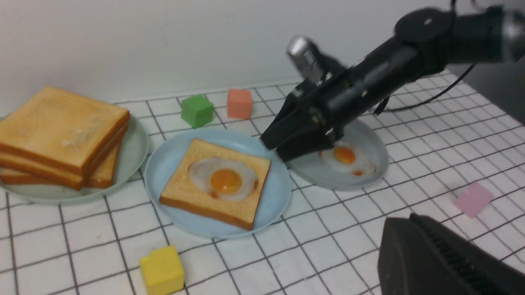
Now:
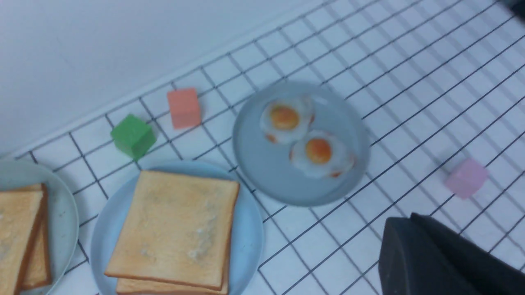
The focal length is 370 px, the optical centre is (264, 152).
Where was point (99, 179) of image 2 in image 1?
[163, 132]
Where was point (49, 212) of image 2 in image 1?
[120, 139]
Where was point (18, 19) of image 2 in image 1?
out of view
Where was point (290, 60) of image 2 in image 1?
hidden
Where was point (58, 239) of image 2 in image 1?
[122, 159]
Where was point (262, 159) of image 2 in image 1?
hidden
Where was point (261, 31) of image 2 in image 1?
hidden
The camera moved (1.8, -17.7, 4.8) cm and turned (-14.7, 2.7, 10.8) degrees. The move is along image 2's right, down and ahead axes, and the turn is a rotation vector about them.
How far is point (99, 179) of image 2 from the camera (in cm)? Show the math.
Same point in image 1: (163, 132)
Lens distortion: small
Without the rotation = (163, 132) rotated by (14.7, -2.7, -10.8) degrees = (128, 55)
Shift in y = 55 − 179 = -124 px
Pixels from centre = 55 − 152 = -97 px
Depth = (focal length × move down − pixels from centre × move ahead) / shift = (370 × (-17.7) − (-97) × 4.8) / (-124) = (-6549 − (-465.6)) / (-124) = -6083.4 / (-124) = 49.1 cm
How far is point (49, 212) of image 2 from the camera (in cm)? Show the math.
Same point in image 1: (120, 139)
Lens distortion: small
Without the rotation = (120, 139) rotated by (14.7, -2.7, -10.8) degrees = (85, 71)
Shift in y = 71 − 212 = -141 px
Pixels from centre = 71 − 152 = -81 px
Depth = (focal length × move down − pixels from centre × move ahead) / shift = (370 × (-17.7) − (-81) × 4.8) / (-141) = (-6549 − (-388.8)) / (-141) = -6160.2 / (-141) = 43.7 cm
